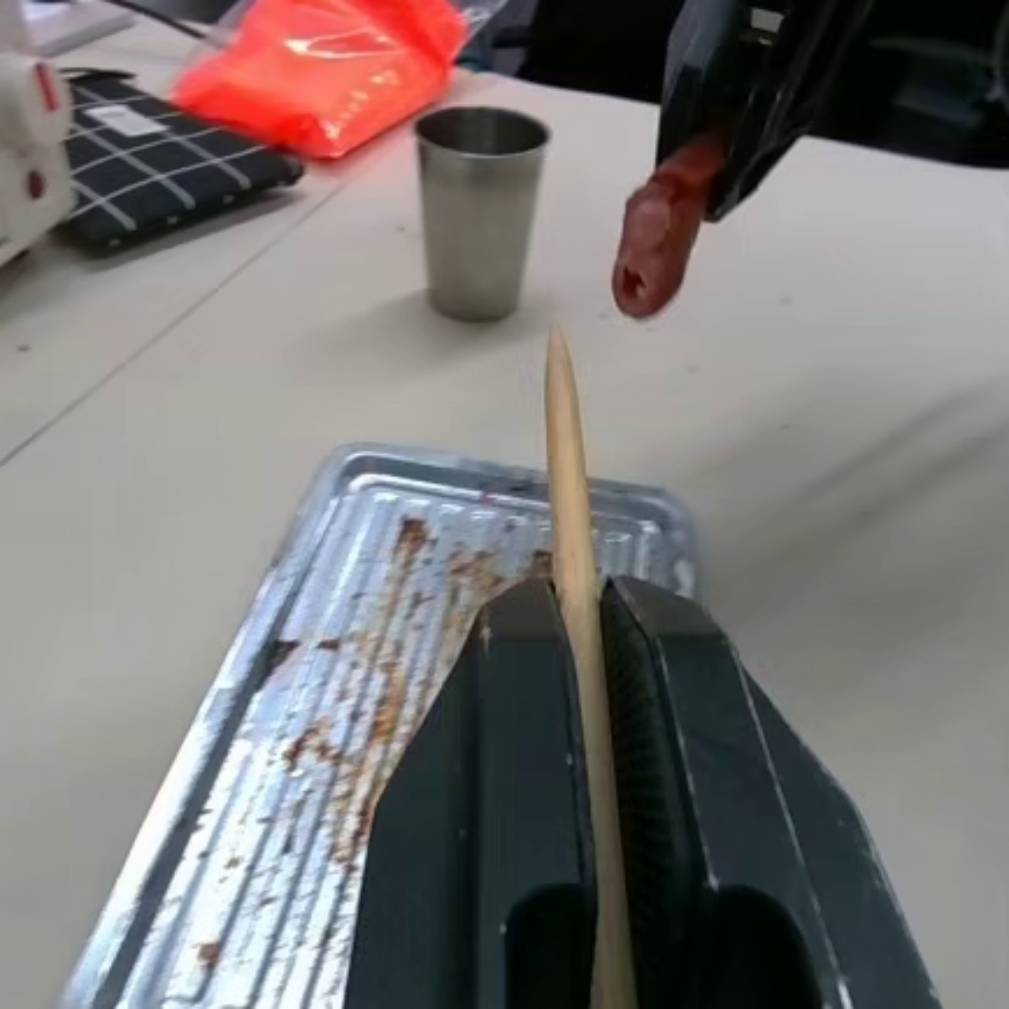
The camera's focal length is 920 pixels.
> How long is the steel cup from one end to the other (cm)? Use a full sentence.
Judging from the image, the steel cup is about 10.0cm long.
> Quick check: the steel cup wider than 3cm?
yes
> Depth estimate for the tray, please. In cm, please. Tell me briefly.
The tray is at a depth of 24.9cm.
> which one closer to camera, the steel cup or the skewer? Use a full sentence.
Between the steel cup and the skewer, the one more in the foreground is the skewer.
